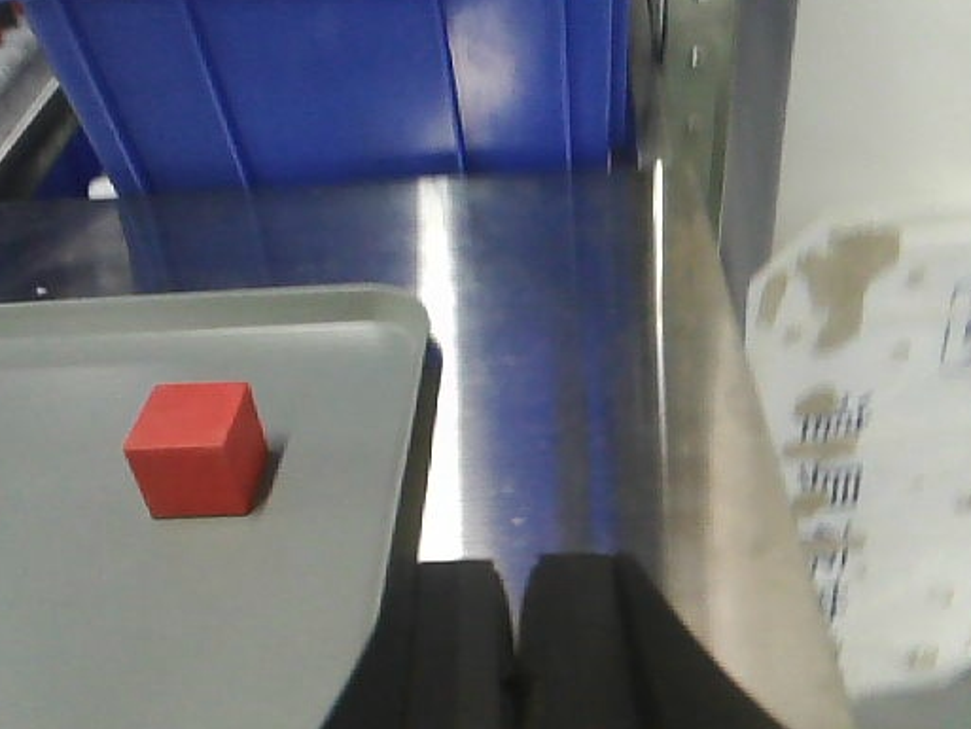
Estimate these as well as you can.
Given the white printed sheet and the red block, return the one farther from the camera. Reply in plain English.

The white printed sheet, it's more distant.

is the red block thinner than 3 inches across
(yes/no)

Yes.

